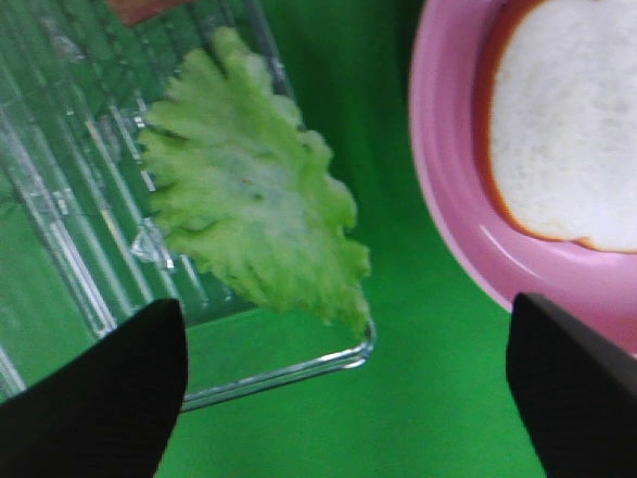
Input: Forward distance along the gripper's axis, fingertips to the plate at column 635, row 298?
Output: 9.1 cm
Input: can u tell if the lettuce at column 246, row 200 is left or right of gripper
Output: left
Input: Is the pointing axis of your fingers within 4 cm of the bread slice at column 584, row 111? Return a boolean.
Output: false
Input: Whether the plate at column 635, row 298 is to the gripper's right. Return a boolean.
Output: true
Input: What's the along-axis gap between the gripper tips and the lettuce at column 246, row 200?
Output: 9.3 cm
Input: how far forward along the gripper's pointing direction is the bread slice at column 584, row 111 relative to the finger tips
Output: 8.3 cm
